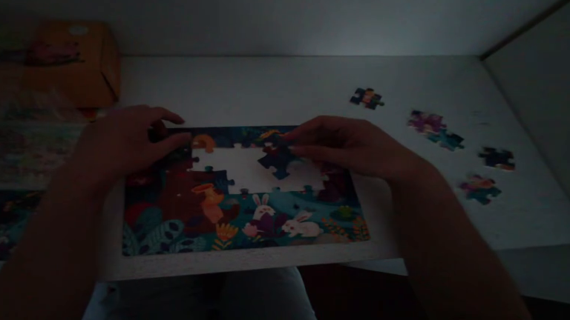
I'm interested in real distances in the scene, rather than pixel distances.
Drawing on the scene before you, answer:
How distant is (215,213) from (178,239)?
0.204ft

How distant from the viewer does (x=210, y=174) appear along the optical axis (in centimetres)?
29.8

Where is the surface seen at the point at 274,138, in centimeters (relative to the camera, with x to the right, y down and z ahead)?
(-1.8, -4.1, 35.7)

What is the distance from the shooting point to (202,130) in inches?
13.07

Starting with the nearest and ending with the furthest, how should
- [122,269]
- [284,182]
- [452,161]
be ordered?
1. [122,269]
2. [284,182]
3. [452,161]

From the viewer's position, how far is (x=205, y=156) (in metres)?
0.311

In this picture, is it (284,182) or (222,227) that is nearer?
(222,227)

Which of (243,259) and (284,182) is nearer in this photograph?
(243,259)

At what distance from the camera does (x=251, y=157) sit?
332 millimetres

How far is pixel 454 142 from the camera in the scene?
0.446m

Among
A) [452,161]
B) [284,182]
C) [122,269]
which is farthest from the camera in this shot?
[452,161]

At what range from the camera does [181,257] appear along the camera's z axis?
22.9cm

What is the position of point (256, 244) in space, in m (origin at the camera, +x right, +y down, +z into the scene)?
(-0.032, 0.136, 0.265)

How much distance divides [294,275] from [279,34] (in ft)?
1.866

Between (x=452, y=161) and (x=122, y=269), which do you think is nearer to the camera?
(x=122, y=269)

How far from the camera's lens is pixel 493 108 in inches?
20.14

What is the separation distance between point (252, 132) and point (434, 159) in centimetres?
28.0

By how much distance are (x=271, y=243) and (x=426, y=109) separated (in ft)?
1.268

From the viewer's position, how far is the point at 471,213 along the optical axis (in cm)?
38.7

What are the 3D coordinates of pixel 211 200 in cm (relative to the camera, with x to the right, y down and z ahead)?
(-9.2, 6.6, 27.7)

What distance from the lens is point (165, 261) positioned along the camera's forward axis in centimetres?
22.1

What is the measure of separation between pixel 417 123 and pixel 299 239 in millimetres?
315

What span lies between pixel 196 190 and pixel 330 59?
1.257ft
